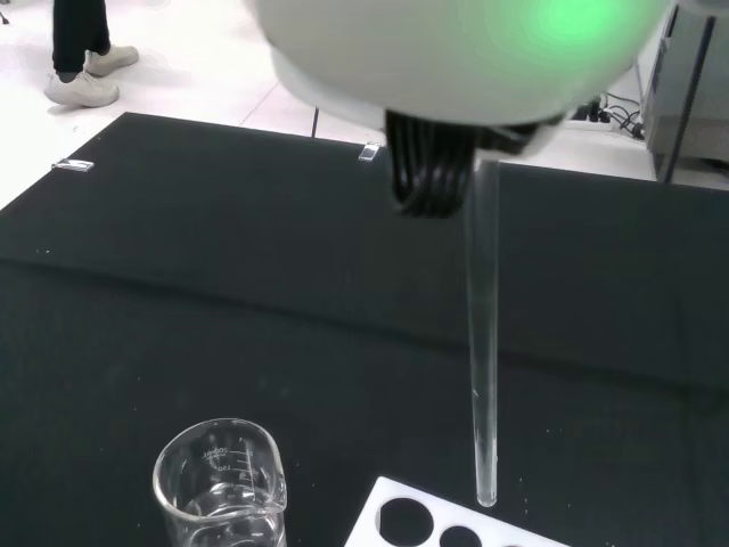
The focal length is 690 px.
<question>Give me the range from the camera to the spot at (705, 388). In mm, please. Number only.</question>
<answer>560</answer>
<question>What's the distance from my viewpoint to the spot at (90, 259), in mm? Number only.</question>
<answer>682</answer>
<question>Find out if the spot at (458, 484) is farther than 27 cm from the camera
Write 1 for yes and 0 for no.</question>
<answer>1</answer>
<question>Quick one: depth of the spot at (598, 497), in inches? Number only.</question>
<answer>18.8</answer>
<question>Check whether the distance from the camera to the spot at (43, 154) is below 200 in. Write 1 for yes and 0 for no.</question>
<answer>1</answer>
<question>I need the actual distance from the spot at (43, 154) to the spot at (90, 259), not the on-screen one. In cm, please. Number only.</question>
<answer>183.8</answer>
